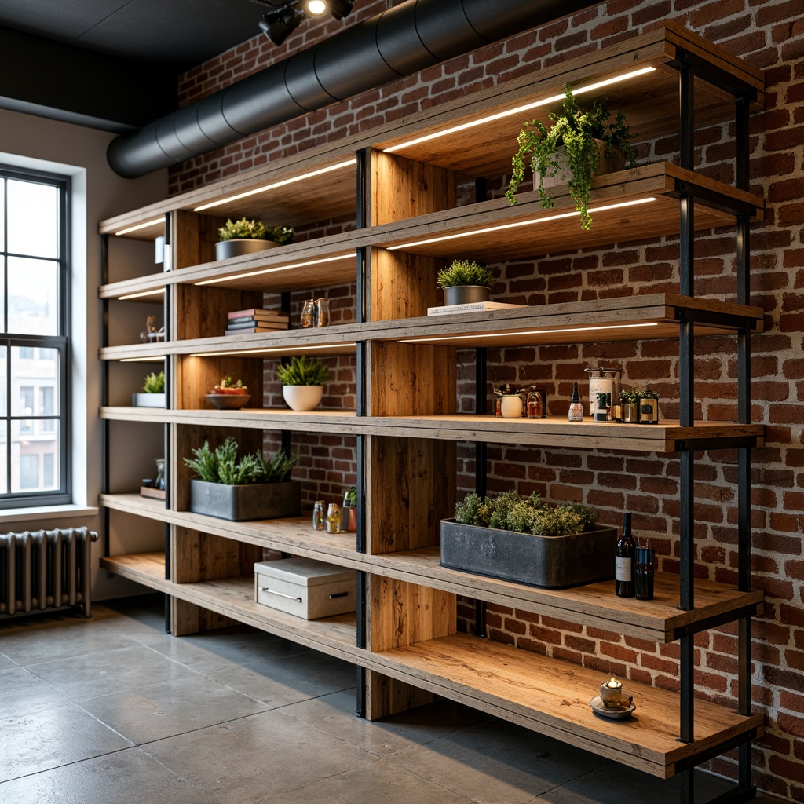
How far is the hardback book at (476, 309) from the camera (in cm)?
319.9
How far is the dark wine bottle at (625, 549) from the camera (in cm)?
285.9
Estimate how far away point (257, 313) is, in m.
4.590
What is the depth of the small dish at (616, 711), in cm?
285.0
